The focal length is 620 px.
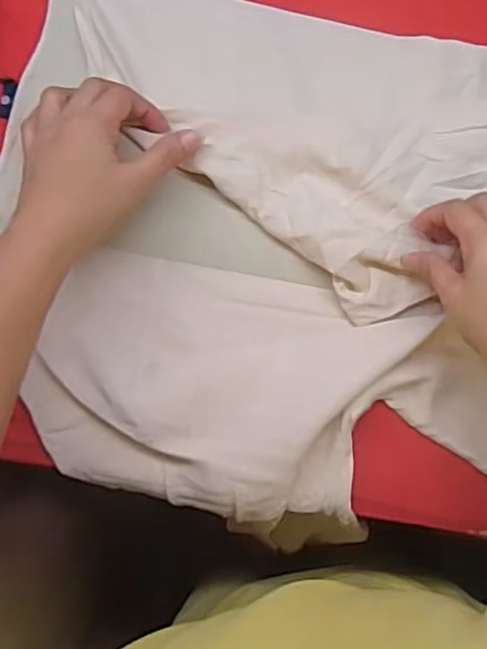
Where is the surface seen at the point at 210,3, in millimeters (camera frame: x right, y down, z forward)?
(-21, -241, 458)

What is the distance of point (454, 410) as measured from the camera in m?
0.43

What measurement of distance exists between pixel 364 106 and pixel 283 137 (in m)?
0.07

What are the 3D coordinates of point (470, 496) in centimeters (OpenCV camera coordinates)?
(16.4, 12.1, 42.9)

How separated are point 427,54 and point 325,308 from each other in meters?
0.21

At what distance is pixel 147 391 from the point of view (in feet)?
1.41

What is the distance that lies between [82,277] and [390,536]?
0.47 m

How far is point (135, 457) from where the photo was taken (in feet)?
1.46

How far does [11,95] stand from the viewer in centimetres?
46.8

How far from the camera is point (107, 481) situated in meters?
0.45

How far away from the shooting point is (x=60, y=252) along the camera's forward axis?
0.38 metres

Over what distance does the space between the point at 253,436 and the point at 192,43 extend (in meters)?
0.29

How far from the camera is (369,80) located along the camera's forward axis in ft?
1.43

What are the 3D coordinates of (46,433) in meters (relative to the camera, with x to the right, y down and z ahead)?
(-0.121, 0.068, 0.441)

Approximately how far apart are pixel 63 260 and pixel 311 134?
0.597 ft

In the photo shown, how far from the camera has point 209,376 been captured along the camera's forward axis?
0.44 metres

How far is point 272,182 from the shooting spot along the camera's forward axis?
433 millimetres

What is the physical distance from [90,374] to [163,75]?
219mm
